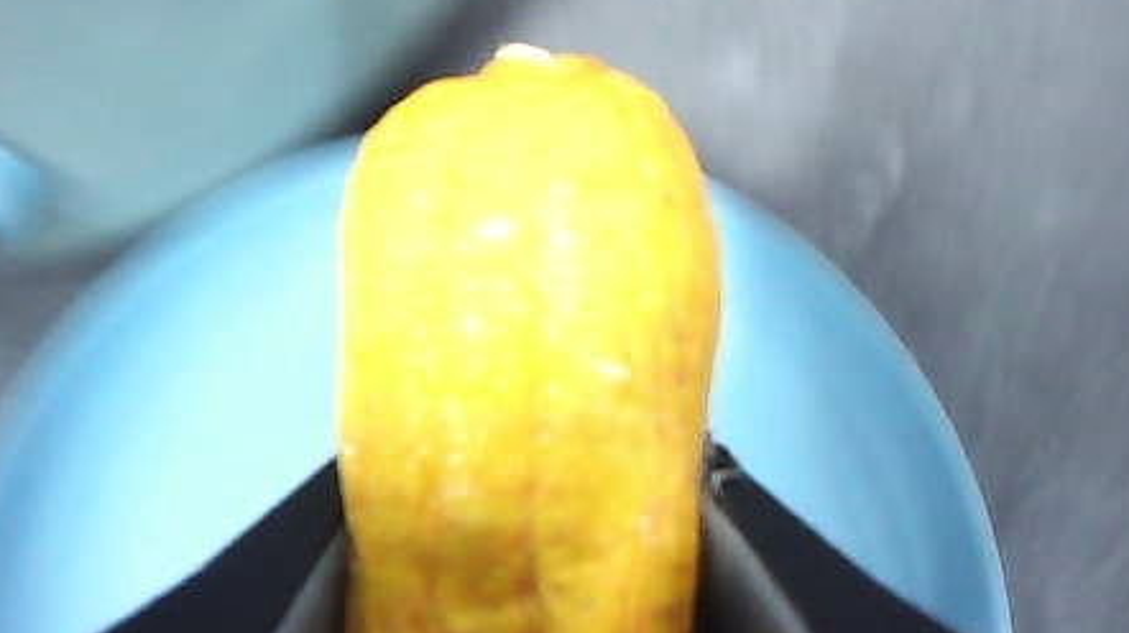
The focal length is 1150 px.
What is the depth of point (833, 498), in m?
0.232
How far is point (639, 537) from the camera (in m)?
0.096
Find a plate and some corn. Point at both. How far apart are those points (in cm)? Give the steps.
Plate: pixel (77, 483), depth ≈ 24.5 cm
Corn: pixel (522, 455), depth ≈ 9.4 cm
Gap across the image ≈ 10.1 cm
Depth gap = 24.5 - 9.4 = 15.1 cm
Straight-line distance = √(gap across the image² + depth gap²) = √(10.1² + 15.1²) = 18.2 cm
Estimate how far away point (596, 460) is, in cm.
9.5
